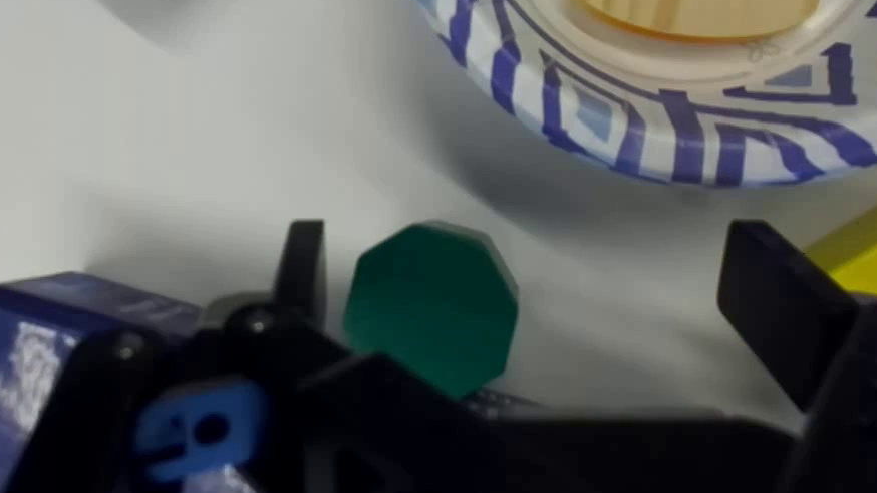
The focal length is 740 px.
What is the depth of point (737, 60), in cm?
19.3
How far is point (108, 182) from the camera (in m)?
0.223
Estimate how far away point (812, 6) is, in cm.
18.7
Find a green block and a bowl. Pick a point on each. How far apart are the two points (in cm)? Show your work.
Green block: pixel (436, 308), depth ≈ 17.1 cm
Bowl: pixel (678, 147), depth ≈ 16.1 cm
Difference across the image ≈ 6.4 cm
Depth difference = 17.1 − 16.1 = 1.0 cm
Total distance = √(difference across the image² + depth difference²) = √(6.4² + 1.0²) = 6.5 cm
